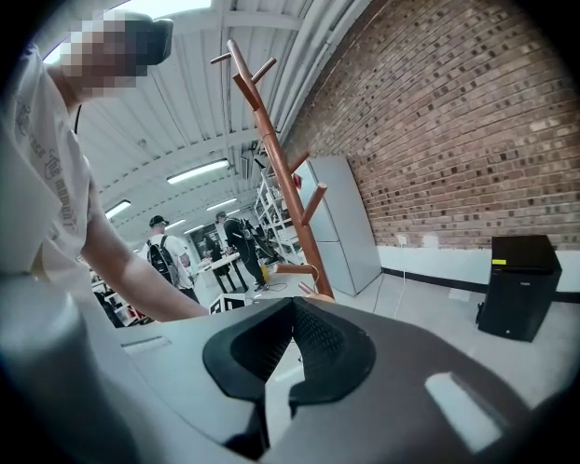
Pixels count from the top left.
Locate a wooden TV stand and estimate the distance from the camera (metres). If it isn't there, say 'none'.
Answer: none
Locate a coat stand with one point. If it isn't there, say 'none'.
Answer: <273, 153>
